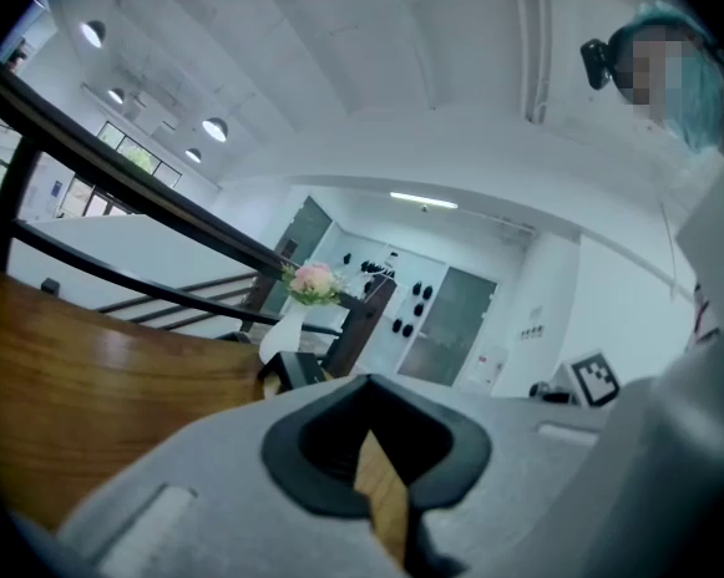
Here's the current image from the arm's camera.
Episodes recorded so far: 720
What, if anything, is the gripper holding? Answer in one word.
Nothing
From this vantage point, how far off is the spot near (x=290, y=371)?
0.405 m.
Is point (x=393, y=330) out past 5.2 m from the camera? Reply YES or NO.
NO.
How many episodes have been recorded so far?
720 episodes
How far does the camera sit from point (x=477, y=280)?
3.223 m.
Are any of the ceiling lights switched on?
Yes, several of the ceiling lights are on.
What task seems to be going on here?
The task isn't clear, but a gripper is being held near a wooden surface with a vase of flowers on it.
